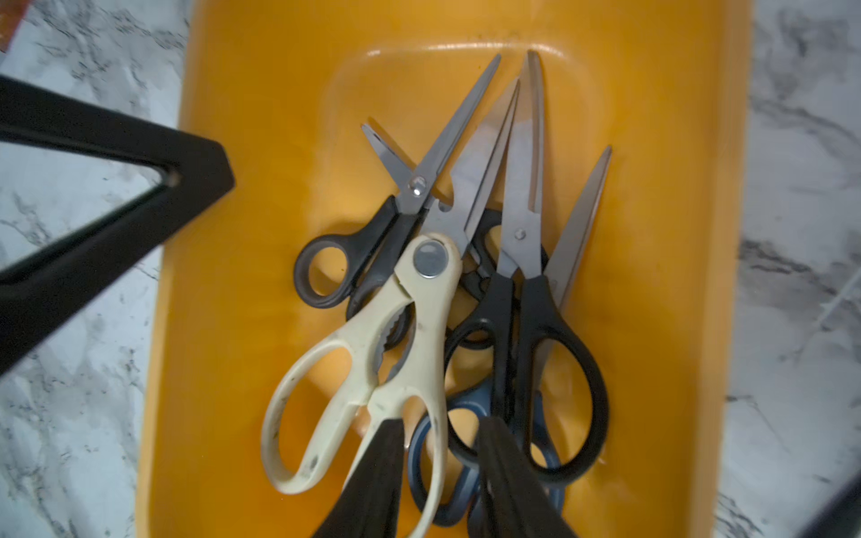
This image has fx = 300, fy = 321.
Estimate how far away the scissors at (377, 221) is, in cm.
13.5
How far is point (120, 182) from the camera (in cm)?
20.2
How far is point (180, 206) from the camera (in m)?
0.08
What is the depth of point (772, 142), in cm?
12.0
